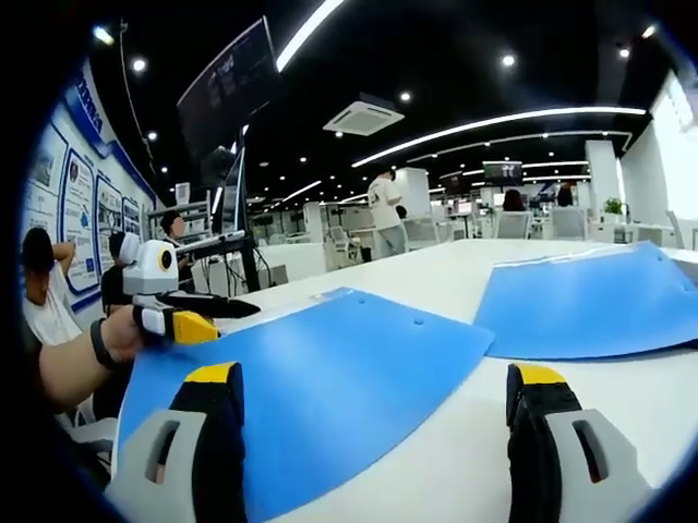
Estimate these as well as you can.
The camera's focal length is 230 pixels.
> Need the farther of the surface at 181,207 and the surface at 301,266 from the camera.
It would be the surface at 181,207.
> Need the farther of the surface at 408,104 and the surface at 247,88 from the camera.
It would be the surface at 408,104.
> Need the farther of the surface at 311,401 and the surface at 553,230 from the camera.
It would be the surface at 553,230.
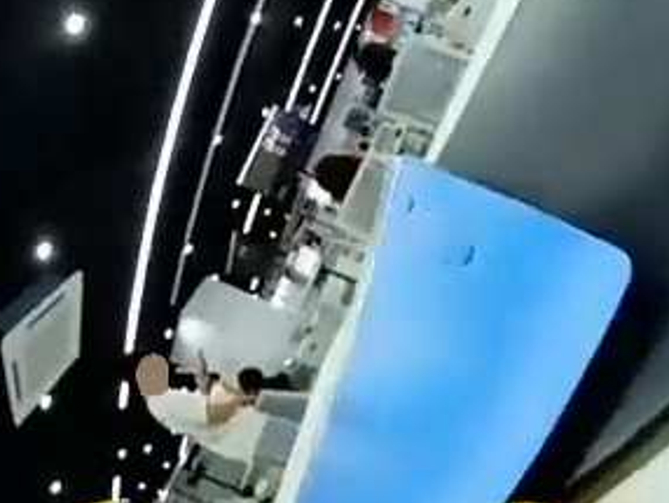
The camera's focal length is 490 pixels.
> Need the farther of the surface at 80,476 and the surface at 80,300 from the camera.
It would be the surface at 80,476.
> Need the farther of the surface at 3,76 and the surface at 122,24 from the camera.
It would be the surface at 122,24.
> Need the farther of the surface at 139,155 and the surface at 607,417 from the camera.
It would be the surface at 139,155.
